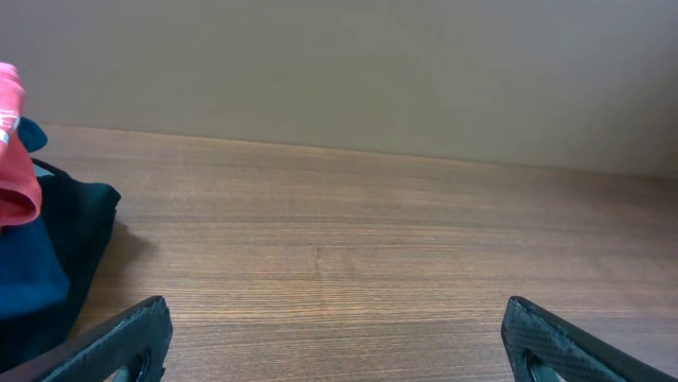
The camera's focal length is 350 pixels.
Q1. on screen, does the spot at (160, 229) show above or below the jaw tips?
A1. In the image, the spot at (160, 229) is above the jaw tips.

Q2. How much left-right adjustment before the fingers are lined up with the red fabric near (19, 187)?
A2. It comes to 0.185 m left.

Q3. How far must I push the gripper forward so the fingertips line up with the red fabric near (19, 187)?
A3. Still 0.107 m.

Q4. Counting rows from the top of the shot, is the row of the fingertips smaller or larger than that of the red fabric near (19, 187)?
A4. The row number is larger for the fingertips.

